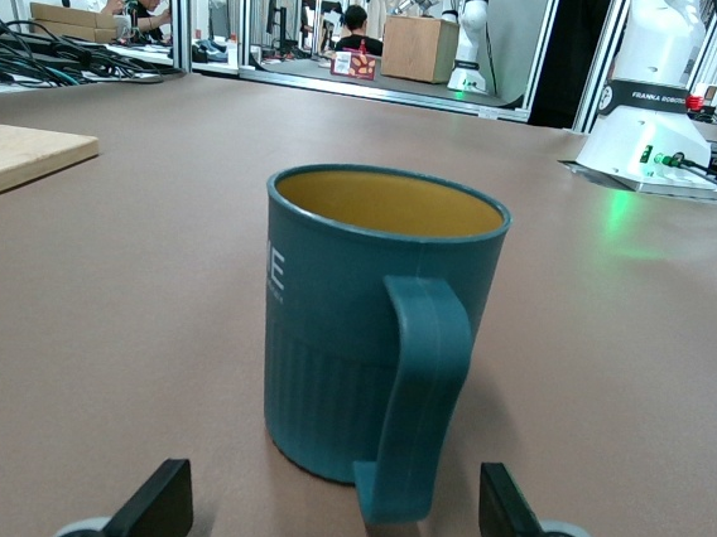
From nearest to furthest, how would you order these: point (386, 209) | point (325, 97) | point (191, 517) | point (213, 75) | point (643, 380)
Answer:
point (191, 517) → point (386, 209) → point (643, 380) → point (325, 97) → point (213, 75)

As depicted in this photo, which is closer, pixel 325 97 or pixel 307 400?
pixel 307 400

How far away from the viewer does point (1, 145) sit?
444 millimetres

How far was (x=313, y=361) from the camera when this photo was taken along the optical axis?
14.8cm

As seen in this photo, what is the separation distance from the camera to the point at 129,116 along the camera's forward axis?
733 mm

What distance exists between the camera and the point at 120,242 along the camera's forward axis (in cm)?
32.9

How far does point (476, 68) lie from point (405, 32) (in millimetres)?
498

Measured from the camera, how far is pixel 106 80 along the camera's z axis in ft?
3.61

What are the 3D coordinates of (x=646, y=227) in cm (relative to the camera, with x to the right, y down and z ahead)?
(32.6, -4.6, 54.5)

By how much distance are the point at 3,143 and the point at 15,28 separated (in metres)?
0.92

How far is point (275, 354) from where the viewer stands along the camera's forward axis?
6.46 inches

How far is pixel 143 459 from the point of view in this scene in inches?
6.59

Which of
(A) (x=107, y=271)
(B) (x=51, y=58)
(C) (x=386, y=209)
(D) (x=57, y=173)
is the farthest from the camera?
(B) (x=51, y=58)

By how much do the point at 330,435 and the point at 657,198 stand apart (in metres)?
0.72

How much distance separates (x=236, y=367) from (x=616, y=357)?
0.21 m

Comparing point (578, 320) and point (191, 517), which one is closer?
point (191, 517)

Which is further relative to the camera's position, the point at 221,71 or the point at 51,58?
the point at 221,71

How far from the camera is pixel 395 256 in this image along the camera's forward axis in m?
0.13

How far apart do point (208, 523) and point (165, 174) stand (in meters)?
0.41

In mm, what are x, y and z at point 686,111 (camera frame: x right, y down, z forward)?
(507, -243, 748)

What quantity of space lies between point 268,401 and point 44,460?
75mm

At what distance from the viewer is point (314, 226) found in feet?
0.43

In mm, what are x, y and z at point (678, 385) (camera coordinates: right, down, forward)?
(171, 62, 253)
